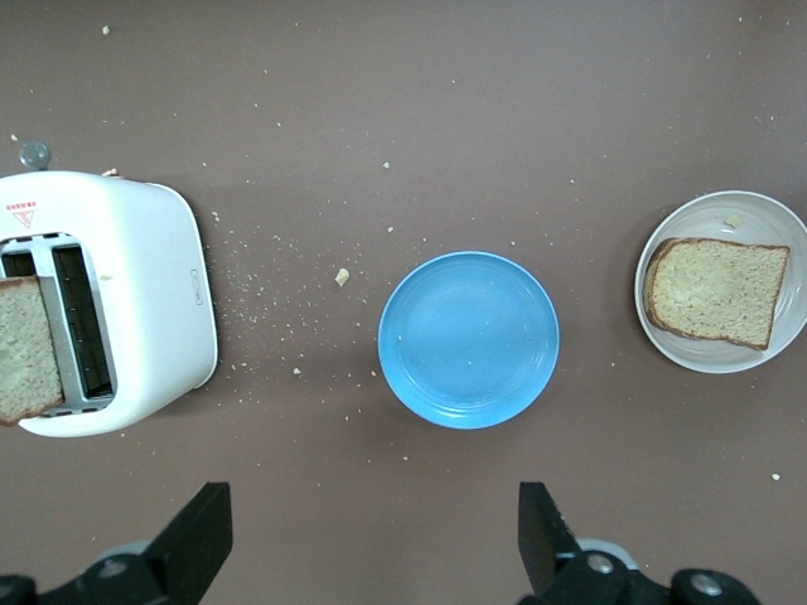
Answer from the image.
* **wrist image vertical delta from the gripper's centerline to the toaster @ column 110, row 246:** Up by 9.2 centimetres
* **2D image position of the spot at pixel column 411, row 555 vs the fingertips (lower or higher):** Lower
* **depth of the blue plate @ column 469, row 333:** 54.9 centimetres
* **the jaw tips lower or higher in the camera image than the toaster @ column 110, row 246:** Lower
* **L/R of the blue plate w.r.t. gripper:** Right
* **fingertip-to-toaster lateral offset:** Left by 22.8 centimetres
